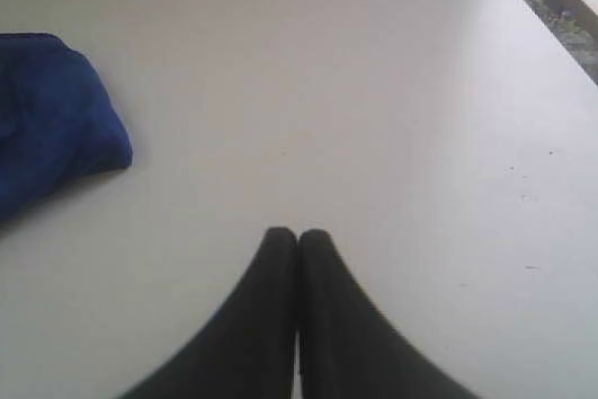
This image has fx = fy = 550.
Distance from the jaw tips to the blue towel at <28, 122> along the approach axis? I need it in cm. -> 25.7 cm
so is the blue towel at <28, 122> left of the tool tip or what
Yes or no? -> Yes
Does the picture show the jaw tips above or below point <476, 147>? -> Below
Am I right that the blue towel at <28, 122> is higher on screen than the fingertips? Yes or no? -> Yes
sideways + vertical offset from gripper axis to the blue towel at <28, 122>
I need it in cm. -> Left by 17.8 cm, down by 6.0 cm
